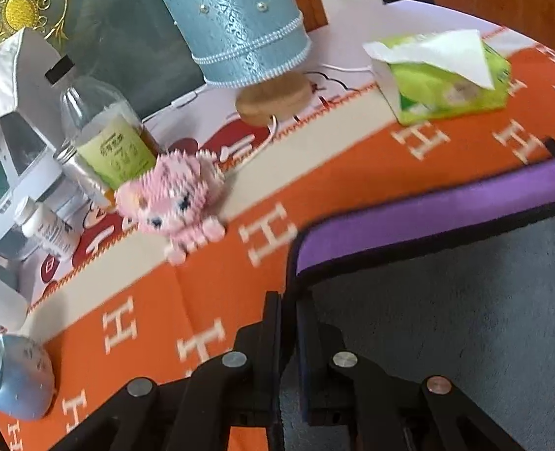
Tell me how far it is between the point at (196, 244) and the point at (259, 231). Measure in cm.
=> About 6.2 cm
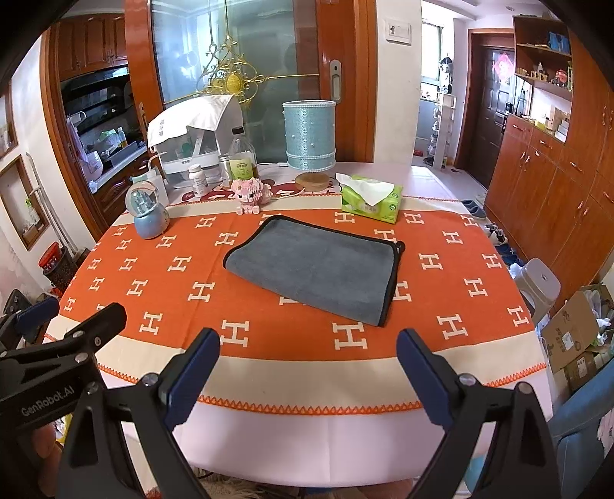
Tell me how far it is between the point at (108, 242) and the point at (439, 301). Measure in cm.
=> About 89.1 cm
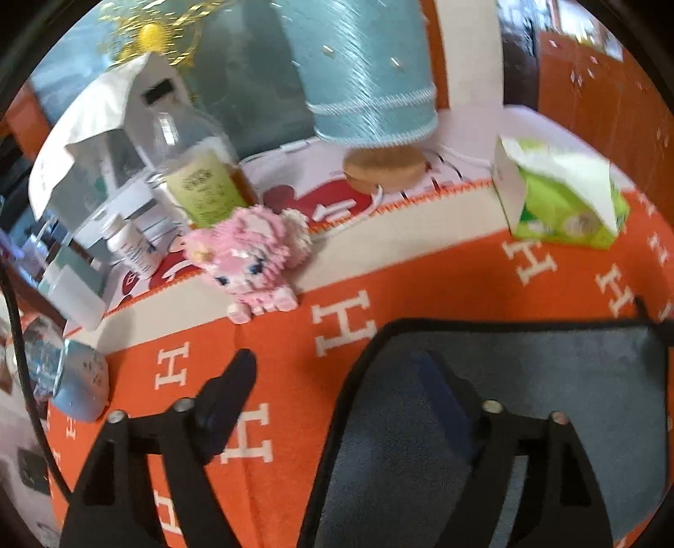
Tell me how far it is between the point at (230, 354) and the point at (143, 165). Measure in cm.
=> About 29.0 cm
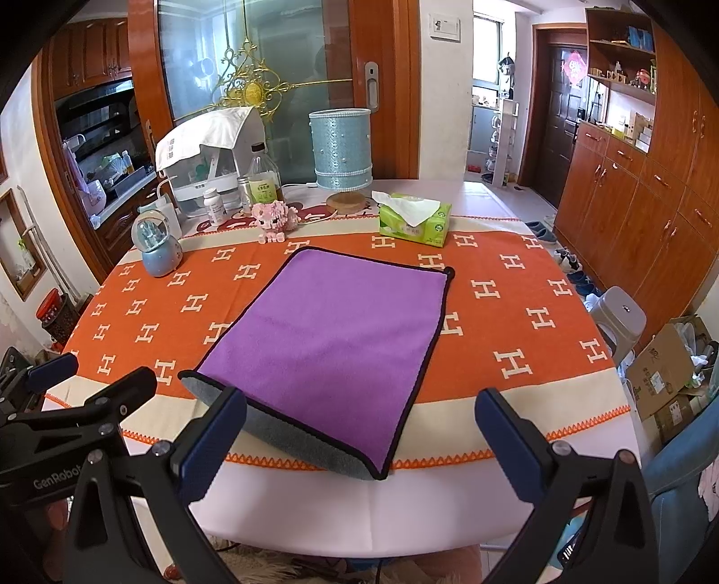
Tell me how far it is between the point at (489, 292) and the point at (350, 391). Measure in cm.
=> About 28.5 cm
